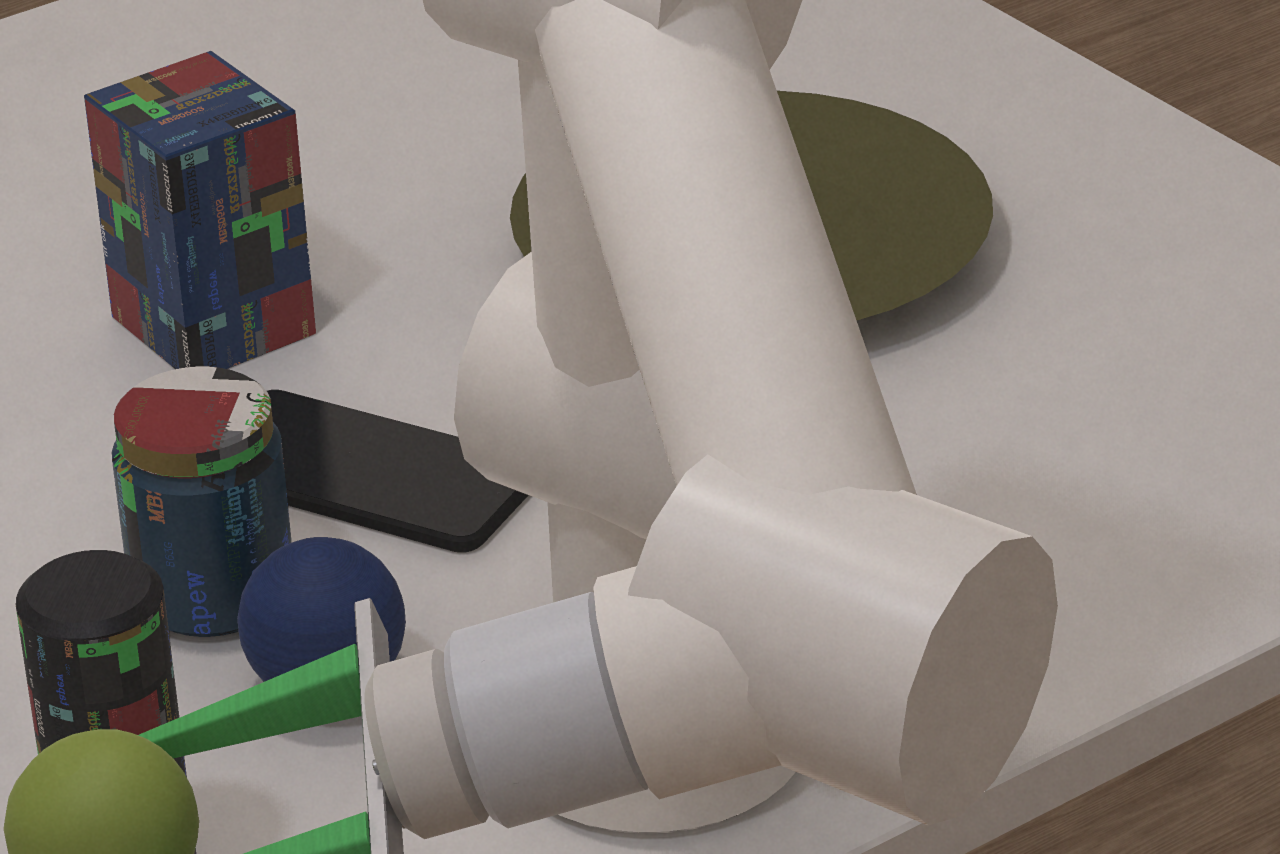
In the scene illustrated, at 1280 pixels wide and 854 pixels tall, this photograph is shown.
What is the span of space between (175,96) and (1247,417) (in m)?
0.50

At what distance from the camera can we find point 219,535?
5.121 feet

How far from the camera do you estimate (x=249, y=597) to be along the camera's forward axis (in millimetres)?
1527

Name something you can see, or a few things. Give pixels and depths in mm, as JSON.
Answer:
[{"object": "phone", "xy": [386, 475], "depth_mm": 1674}, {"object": "box", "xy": [201, 213], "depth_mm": 1716}]

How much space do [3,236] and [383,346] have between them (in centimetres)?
21.9

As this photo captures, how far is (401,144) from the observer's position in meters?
1.94

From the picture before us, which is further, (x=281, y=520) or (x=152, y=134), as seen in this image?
(x=152, y=134)

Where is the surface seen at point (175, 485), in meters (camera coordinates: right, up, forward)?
(-0.186, -0.023, 1.549)

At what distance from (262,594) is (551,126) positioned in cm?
27.3

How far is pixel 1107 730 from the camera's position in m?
1.53

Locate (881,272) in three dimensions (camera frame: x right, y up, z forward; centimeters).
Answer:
(11.2, 7.2, 180.6)

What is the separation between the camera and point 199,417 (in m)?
1.56

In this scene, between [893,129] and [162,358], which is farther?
[893,129]

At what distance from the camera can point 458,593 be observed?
1.61 m

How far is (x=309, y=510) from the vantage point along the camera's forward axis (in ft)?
5.46

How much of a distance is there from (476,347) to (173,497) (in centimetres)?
18.8

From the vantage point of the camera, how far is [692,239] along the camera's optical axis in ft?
4.08

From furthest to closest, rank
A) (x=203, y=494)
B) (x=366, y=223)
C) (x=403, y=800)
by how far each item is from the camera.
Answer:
1. (x=366, y=223)
2. (x=203, y=494)
3. (x=403, y=800)
